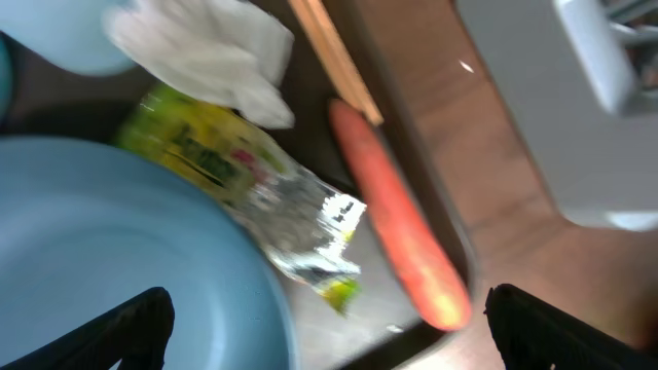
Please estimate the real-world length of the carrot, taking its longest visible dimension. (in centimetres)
13.5
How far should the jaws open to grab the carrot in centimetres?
2.5
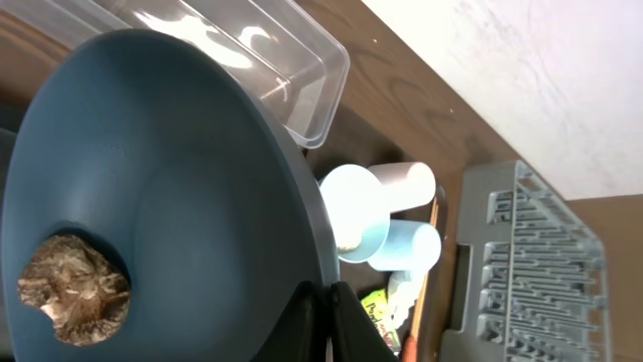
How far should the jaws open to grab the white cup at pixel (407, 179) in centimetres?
6.9
